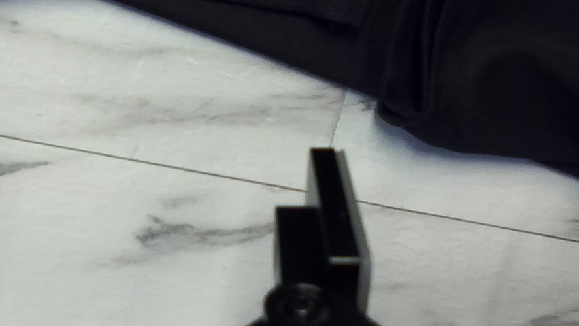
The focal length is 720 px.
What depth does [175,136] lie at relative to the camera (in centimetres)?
27.4

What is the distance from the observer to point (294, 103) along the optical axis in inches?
11.23

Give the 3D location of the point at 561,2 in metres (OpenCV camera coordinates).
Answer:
(0.112, -0.067, 0.306)

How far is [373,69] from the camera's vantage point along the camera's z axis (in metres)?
0.289

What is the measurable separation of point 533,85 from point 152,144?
164 millimetres

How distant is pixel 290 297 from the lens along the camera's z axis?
10.8 centimetres

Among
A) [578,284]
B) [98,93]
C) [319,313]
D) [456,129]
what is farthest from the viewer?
[578,284]

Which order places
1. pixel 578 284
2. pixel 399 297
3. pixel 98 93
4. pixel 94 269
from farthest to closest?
pixel 578 284, pixel 399 297, pixel 94 269, pixel 98 93

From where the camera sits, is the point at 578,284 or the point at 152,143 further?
the point at 578,284

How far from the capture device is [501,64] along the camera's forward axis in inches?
12.04

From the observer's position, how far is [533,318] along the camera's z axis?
0.360 meters

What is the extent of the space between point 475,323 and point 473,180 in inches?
2.92

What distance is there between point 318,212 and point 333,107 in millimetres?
169

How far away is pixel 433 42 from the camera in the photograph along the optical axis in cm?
28.3

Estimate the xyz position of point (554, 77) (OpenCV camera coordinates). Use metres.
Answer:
(0.113, -0.037, 0.316)

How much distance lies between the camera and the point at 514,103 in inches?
12.32

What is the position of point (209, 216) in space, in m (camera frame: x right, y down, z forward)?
(-0.033, 0.021, 0.288)

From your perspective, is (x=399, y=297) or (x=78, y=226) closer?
(x=78, y=226)

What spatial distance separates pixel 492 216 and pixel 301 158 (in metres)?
0.099

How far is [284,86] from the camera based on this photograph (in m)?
0.282

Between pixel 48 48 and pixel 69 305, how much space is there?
102 mm

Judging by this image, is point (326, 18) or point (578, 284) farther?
point (578, 284)

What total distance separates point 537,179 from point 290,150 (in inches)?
4.78
